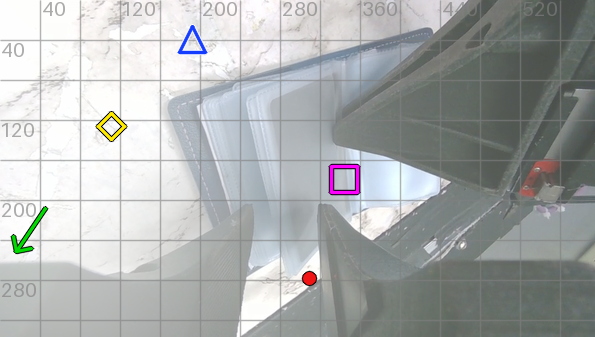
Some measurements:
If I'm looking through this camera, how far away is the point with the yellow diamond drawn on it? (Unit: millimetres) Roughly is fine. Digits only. 119
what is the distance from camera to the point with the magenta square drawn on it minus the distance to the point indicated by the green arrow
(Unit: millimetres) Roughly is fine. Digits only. 67
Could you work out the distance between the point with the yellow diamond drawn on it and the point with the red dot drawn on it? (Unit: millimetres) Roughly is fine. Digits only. 150
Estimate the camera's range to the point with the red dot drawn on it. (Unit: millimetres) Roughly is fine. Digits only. 207
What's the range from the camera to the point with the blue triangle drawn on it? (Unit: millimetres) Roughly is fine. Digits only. 123
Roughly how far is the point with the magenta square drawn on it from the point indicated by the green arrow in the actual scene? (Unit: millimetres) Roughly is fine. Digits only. 154
